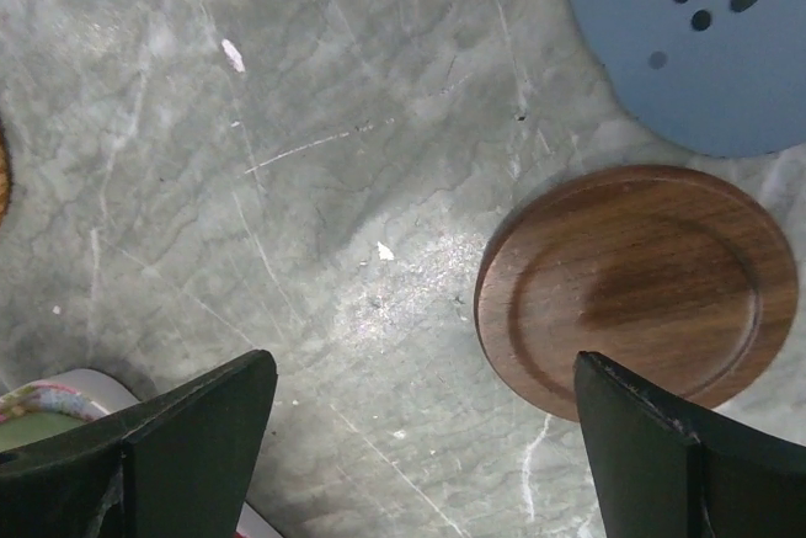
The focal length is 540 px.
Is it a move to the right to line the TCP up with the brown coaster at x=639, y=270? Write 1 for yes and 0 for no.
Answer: 1
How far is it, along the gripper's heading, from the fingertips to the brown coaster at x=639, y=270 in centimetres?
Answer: about 1.9 centimeters
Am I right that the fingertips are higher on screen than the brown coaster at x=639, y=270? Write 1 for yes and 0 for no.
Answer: 0
